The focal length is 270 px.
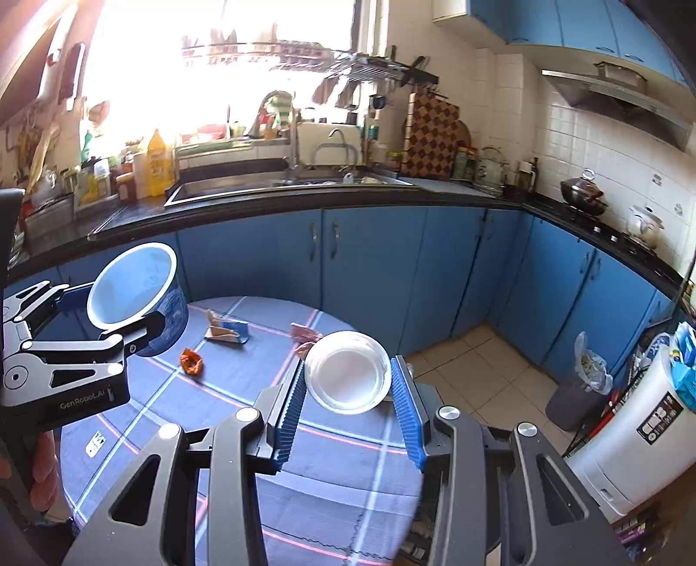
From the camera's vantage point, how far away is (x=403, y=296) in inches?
39.08

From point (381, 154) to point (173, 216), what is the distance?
97.6 centimetres

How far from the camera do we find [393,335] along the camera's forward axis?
1085 mm

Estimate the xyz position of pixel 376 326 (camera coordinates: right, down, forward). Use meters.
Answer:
(0.108, 0.115, 1.004)

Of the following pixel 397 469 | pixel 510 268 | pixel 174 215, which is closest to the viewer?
pixel 397 469

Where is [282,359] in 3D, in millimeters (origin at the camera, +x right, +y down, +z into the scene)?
(-103, 102, 409)

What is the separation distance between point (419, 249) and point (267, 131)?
77.5 centimetres

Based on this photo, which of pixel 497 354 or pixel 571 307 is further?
pixel 497 354

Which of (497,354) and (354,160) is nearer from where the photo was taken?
(354,160)

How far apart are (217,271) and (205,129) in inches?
25.42

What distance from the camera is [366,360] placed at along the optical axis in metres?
0.124

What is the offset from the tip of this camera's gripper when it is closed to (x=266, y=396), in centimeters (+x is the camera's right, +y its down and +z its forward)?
(-3.1, 0.0, -4.0)

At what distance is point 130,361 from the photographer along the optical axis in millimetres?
352

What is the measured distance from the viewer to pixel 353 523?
207mm

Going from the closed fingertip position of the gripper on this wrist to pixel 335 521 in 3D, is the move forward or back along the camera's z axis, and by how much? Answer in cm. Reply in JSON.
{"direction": "forward", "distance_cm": 7.9}

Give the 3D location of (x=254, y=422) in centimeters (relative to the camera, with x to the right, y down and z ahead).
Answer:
(-2.8, 3.9, 7.2)

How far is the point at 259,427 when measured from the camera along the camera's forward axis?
7.3 cm

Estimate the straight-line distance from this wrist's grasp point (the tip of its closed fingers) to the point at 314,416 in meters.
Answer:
0.237

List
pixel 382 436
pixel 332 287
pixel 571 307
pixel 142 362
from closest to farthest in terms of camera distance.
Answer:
pixel 382 436
pixel 142 362
pixel 332 287
pixel 571 307

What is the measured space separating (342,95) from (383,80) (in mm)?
196

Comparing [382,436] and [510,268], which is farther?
[510,268]

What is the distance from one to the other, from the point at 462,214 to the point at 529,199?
0.850 m

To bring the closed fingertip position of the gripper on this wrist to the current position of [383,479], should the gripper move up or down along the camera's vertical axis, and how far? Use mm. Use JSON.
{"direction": "down", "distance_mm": 175}

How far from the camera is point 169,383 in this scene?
1.102 feet

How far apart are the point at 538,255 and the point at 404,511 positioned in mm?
1317

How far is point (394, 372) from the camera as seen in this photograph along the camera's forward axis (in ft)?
0.368

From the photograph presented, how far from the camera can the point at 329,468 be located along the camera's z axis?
10.43 inches
